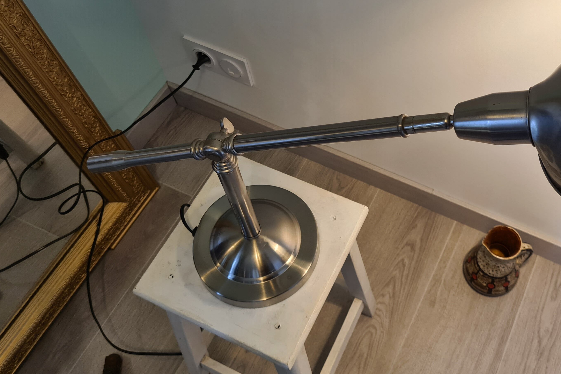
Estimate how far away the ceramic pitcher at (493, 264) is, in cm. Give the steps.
Endpoints: (519, 235), (471, 287)
True size ~ 14.9 cm
Apparent size = sqrt((519 - 471)**2 + (287 - 235)**2) = 71 px
Focal length ~ 620 px
Distance from the camera = focal length * true size / apparent size = 620 * 14.9 / 71 = 130.1 cm
